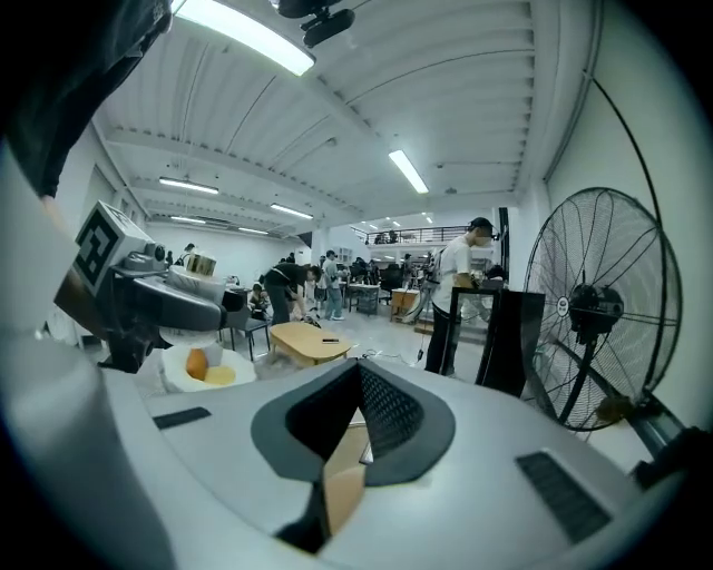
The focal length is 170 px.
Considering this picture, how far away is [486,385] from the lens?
1085 millimetres

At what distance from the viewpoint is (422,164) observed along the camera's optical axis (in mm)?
2300

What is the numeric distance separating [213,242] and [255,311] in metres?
3.843

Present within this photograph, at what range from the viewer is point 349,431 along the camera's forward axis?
0.571 meters

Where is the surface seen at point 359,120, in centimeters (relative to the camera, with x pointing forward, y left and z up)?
(150.4, 1.7, 179.2)

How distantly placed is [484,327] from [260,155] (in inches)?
143.38

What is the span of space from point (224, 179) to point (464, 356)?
483.1 cm

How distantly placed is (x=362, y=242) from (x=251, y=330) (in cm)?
411.2

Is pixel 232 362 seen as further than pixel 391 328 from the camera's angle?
No

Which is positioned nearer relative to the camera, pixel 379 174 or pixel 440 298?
pixel 440 298

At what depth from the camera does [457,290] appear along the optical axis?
1166 mm

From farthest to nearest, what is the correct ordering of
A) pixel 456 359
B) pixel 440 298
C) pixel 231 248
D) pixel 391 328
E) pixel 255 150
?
1. pixel 231 248
2. pixel 391 328
3. pixel 255 150
4. pixel 440 298
5. pixel 456 359

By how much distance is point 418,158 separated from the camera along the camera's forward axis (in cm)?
218.7

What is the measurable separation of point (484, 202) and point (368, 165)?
2509 millimetres

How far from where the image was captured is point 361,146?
80.42 inches

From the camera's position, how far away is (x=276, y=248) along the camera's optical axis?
593.0cm

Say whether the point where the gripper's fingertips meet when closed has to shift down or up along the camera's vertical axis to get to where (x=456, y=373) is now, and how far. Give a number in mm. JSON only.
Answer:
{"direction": "down", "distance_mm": 753}

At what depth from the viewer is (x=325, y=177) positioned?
9.686 ft

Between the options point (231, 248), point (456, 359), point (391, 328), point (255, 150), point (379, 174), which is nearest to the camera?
point (456, 359)

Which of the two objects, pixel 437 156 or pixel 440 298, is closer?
pixel 440 298

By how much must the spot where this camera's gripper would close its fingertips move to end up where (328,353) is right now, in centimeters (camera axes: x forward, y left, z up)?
(120.3, 26.3, -57.7)

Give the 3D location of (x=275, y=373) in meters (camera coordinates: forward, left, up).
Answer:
(1.581, 0.930, -1.052)

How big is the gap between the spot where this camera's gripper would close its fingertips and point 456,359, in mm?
1469

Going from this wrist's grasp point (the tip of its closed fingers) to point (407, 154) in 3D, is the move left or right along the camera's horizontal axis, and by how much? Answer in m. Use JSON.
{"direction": "right", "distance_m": 0.693}

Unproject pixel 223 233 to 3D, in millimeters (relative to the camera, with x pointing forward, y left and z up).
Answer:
(4728, 4707, 1525)

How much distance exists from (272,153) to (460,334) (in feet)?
11.058

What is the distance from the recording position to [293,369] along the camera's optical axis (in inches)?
68.04
